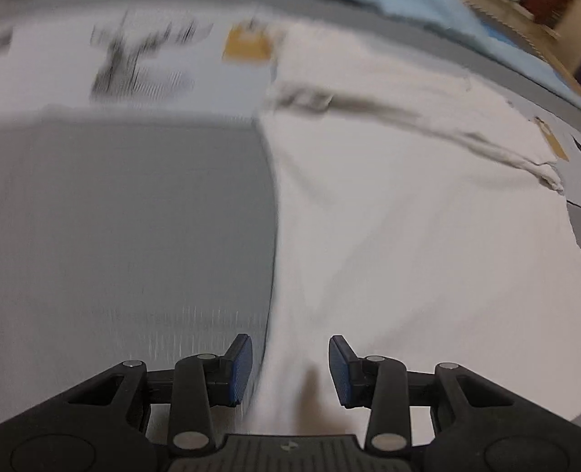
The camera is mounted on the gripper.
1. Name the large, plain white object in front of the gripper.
A piece of white cloth, likely a garment.
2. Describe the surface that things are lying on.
A grey and white patterned fabric cover, likely on a bed.
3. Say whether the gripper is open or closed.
The gripper is open.
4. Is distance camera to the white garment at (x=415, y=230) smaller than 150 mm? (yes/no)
No
